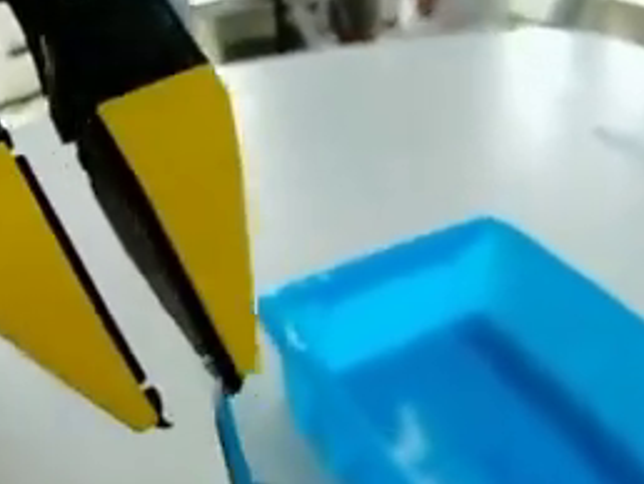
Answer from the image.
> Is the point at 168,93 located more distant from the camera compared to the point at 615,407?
no
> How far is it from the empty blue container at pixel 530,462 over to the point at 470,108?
44.0 cm
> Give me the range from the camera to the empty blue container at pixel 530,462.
18.7 cm
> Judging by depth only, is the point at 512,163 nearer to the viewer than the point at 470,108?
yes
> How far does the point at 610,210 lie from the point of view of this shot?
36.1 cm
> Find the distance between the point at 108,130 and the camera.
7.3 cm
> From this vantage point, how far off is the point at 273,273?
31.0 cm
